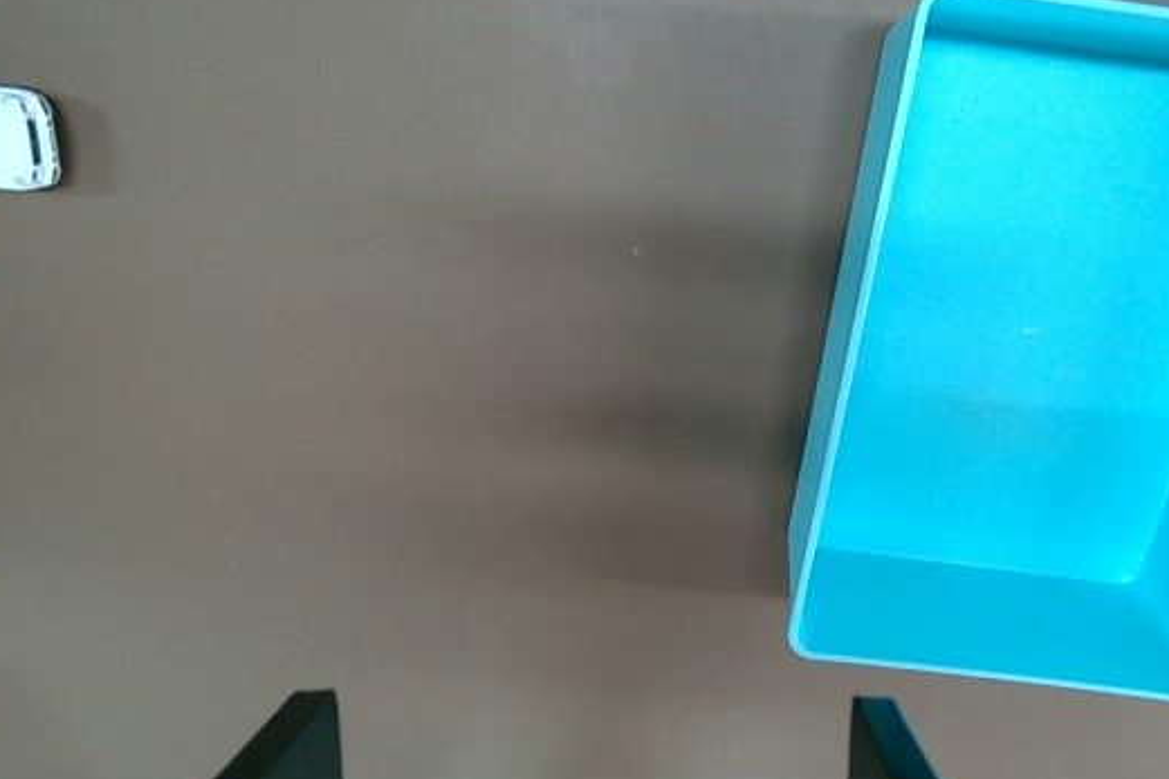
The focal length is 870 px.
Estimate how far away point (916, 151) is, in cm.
45.0
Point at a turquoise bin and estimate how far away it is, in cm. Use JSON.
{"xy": [1091, 416], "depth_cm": 49.9}
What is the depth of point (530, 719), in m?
0.593
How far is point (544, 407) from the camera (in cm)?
51.0
